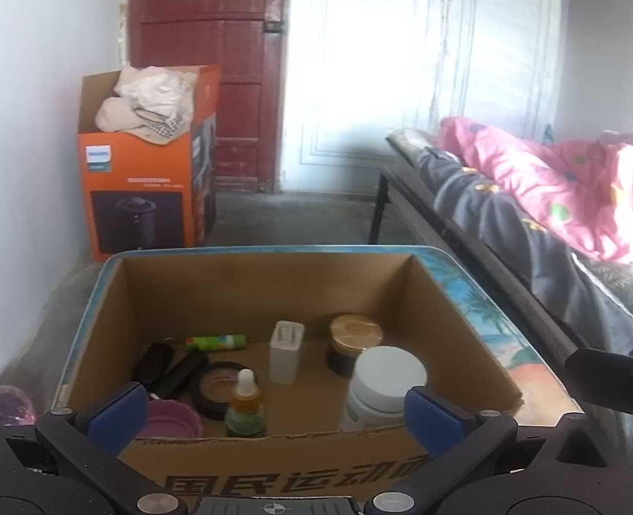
point (348, 90) camera depth - 1931 millimetres
camera-to-point (81, 403) distance - 208 millimetres
point-to-point distance point (406, 216)–point (286, 154) - 963 millimetres
spatial distance point (224, 476) to point (348, 90) - 1999 millimetres
